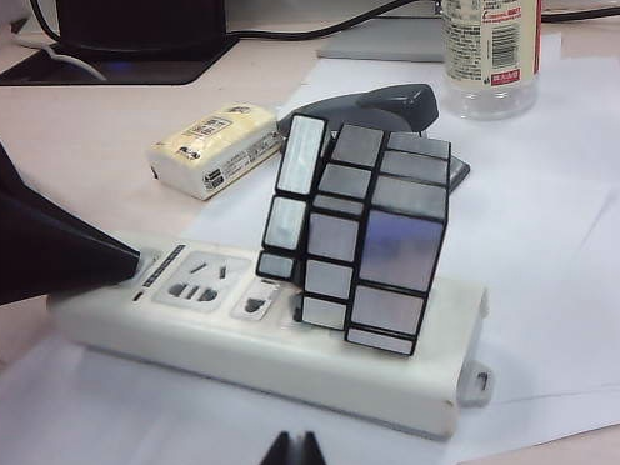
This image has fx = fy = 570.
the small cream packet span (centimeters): 8.9
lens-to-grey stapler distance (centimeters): 33.4
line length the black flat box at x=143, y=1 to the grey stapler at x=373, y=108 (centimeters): 41.2
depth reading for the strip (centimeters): 22.4
